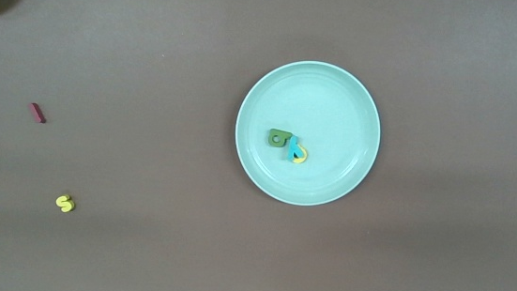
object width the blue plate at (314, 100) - 0.198 metres
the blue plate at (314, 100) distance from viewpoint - 0.506 metres
